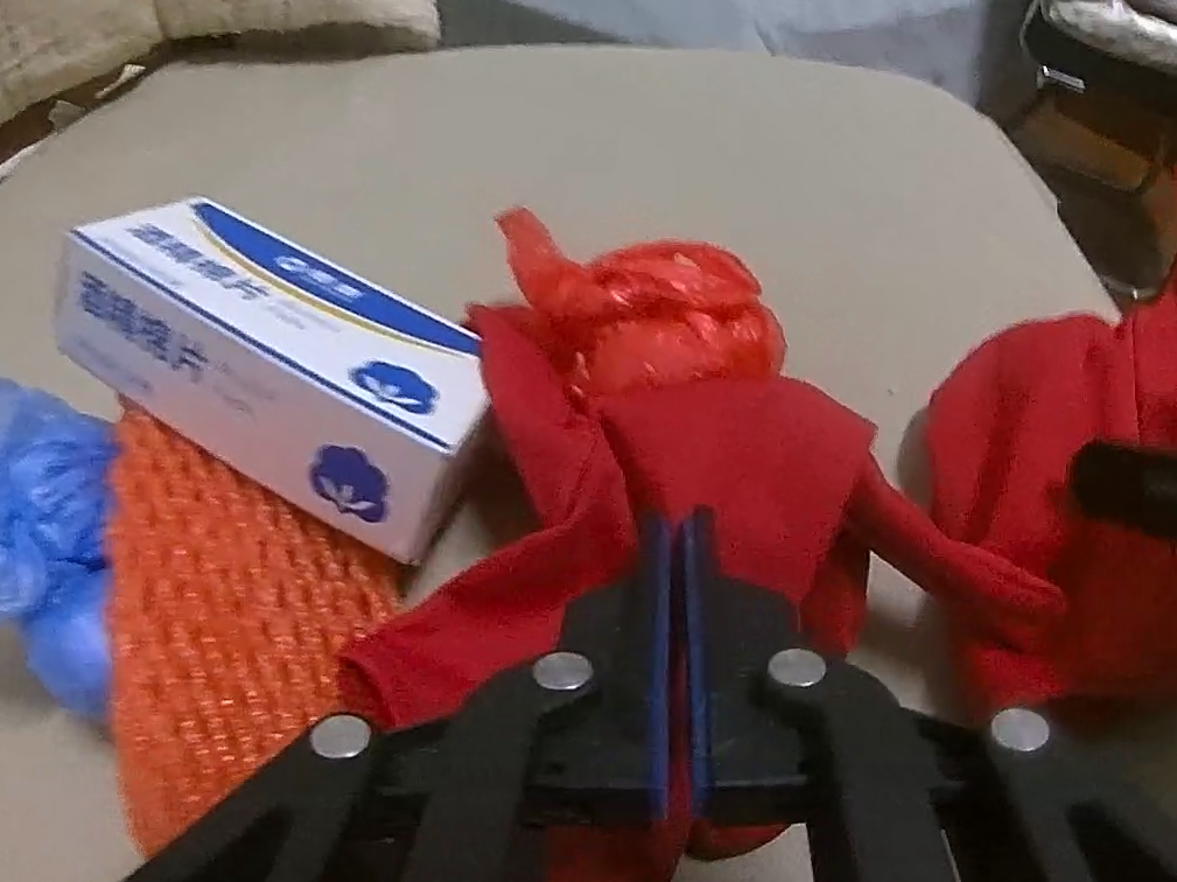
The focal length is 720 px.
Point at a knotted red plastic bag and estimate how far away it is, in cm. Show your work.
Pixel: (663, 310)
Endpoints: (530, 309), (754, 276)
Size in pixels = sqrt((754 - 530)^2 + (309 - 276)^2) = 226 px
Actual size: about 5.9 cm
Distance = focal length * actual size / size in pixels = 720 * 5.9 / 226 = 18.8 cm
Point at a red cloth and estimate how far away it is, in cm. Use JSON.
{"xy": [1052, 600], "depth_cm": 13.6}
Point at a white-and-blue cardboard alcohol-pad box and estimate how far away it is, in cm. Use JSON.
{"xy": [294, 368], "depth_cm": 12.0}
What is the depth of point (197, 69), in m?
0.35
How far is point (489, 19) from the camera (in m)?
0.75
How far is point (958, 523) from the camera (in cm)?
16.3
